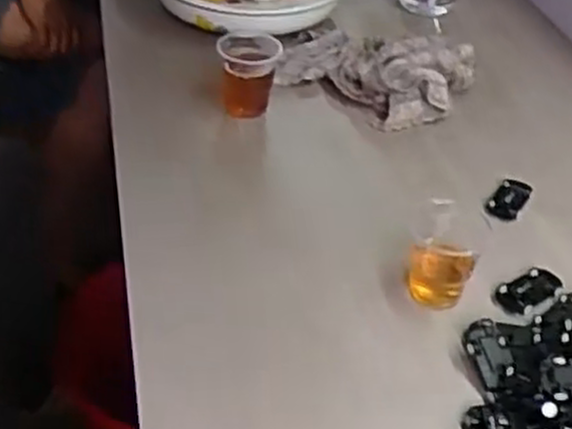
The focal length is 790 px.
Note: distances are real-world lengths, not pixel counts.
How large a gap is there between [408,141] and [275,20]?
22.2 cm

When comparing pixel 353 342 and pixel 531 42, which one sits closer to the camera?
pixel 353 342

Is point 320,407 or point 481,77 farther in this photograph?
point 481,77

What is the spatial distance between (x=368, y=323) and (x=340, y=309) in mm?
27

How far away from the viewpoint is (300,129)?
2.801 feet

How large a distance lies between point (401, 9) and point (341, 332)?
582mm

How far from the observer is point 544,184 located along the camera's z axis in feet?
2.513

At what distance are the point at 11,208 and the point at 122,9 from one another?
1.247ft

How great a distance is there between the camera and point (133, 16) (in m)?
0.996

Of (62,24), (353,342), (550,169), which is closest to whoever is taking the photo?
(353,342)

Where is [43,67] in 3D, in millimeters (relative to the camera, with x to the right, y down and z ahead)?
(-393, -238, 1291)

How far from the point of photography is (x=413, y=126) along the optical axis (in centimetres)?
84.5

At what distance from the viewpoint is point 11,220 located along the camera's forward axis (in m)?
1.204

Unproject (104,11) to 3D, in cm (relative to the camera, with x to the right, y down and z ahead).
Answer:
(-23.6, -26.4, 103.2)

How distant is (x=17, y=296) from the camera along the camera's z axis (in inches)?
46.87

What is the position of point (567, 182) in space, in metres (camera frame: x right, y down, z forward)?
(0.278, -0.031, 0.770)

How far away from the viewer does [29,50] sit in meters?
1.287

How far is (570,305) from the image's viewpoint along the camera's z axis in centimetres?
63.7

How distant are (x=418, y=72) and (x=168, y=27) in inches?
12.64

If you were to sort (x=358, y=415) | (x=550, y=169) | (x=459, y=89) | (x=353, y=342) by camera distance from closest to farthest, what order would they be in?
1. (x=358, y=415)
2. (x=353, y=342)
3. (x=550, y=169)
4. (x=459, y=89)

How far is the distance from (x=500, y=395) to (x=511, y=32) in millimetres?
636

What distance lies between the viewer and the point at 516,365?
0.575m

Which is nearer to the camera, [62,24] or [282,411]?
[282,411]
